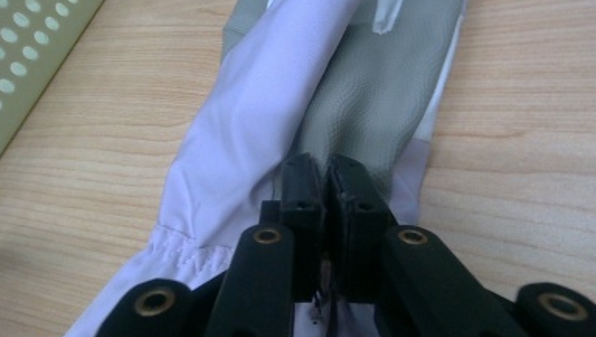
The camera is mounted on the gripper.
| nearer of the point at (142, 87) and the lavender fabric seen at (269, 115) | The lavender fabric seen at (269, 115) |
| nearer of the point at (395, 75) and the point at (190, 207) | The point at (190, 207) |
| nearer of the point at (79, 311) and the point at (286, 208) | The point at (286, 208) |
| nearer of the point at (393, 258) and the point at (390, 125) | The point at (393, 258) |
